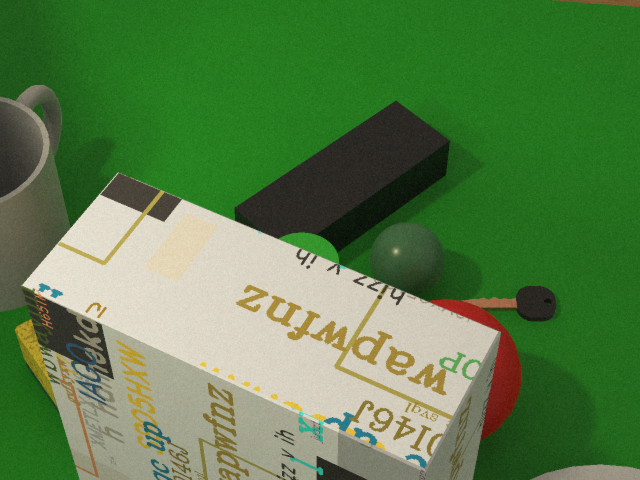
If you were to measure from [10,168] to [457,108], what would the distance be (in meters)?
0.265

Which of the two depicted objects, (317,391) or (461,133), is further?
(461,133)

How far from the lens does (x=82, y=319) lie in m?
0.436

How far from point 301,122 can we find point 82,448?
0.968ft

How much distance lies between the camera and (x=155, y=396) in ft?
1.482

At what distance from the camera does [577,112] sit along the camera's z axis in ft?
2.500

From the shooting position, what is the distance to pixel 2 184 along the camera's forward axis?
70.5cm

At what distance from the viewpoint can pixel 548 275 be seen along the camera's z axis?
2.244ft

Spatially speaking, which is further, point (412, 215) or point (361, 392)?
point (412, 215)

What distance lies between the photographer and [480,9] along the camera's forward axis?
32.32 inches

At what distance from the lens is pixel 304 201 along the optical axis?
679mm

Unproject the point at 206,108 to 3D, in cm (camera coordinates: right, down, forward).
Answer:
(-6.8, -7.9, 76.4)

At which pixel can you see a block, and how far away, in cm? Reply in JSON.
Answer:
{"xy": [352, 180], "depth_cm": 68.9}

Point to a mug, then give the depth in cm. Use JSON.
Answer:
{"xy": [35, 200], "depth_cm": 62.7}

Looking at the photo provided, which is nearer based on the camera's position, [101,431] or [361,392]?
[361,392]

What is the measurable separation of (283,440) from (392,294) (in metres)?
0.062

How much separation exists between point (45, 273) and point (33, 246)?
208 mm

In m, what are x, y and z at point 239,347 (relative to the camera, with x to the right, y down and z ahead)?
(-0.027, 0.036, 0.424)

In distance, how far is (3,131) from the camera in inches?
26.43
